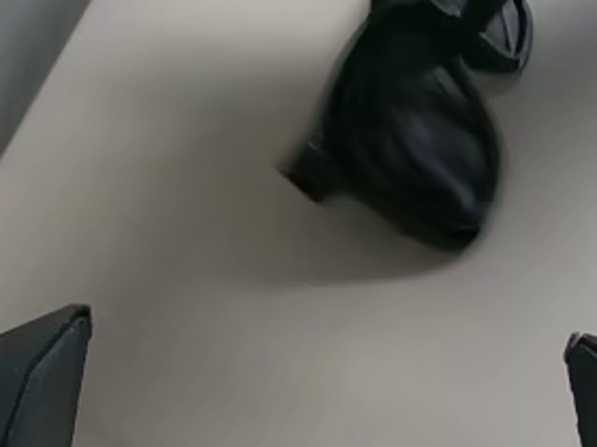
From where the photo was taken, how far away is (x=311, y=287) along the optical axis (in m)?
0.191

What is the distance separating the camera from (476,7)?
22.9 cm

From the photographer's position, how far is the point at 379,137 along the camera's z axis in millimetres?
207

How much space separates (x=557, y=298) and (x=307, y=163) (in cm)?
6.6

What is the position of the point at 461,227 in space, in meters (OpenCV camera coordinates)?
(0.038, 0.002, 0.203)

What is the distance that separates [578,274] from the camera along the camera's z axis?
0.203 metres

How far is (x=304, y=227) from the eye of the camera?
205mm

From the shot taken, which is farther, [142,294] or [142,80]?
[142,80]

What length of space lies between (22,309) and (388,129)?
9.6 centimetres

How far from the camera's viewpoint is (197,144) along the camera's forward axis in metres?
0.223

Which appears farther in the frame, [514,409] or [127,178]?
[127,178]

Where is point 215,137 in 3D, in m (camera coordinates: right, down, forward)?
(-0.022, -0.022, 0.226)

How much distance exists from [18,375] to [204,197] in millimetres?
113

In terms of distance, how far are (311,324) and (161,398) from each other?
0.037 metres

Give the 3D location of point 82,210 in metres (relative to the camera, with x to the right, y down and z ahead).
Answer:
(-0.052, -0.003, 0.201)

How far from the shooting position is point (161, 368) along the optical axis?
16.9cm

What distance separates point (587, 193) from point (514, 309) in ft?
0.166

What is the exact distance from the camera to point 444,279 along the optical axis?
19.7cm

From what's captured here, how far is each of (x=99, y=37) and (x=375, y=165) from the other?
0.101 m

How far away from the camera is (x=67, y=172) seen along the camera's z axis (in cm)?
21.0
